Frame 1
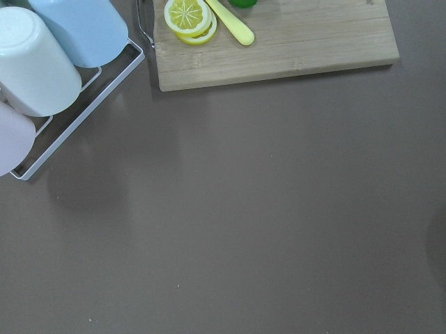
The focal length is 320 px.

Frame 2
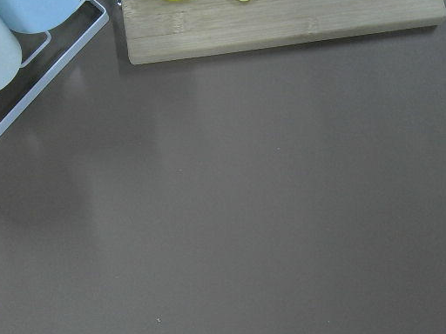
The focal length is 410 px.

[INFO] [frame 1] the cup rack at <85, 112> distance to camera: 42.1 centimeters
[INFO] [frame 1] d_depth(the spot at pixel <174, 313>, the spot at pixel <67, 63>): 6.3 centimeters
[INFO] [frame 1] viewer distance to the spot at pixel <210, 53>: 42.9 centimeters
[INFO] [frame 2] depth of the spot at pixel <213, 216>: 39.1 centimeters
